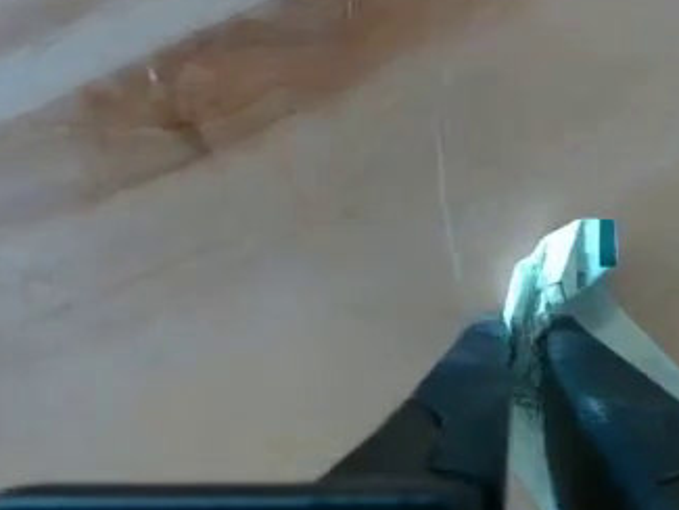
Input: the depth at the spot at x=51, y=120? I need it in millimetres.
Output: 96
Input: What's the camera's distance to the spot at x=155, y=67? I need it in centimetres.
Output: 9.1
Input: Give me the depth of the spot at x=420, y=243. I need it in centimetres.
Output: 9.5
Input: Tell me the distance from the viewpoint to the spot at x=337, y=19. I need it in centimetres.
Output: 8.6
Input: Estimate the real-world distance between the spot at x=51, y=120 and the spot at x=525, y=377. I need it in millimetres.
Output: 71
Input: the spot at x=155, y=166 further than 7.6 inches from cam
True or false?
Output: false
